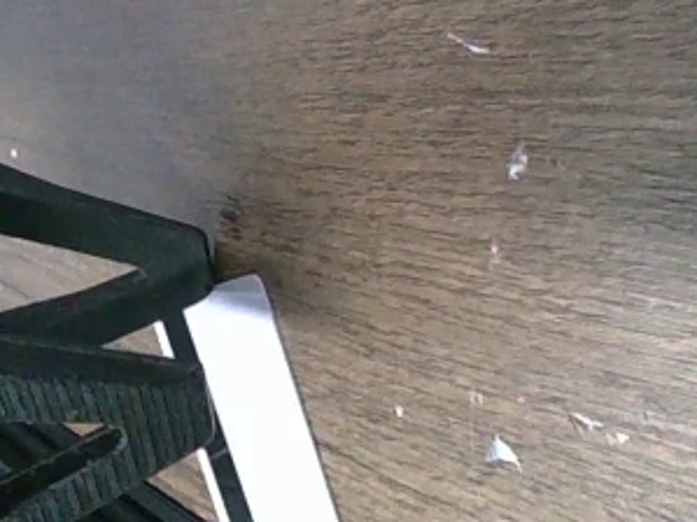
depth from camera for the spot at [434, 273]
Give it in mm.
146
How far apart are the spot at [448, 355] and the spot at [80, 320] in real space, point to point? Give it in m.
0.088
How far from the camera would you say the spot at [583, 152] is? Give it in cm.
11.8
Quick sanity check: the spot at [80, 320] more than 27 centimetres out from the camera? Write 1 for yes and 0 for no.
0
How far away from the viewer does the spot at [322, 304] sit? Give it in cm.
17.3
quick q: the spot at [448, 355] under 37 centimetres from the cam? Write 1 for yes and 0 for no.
1
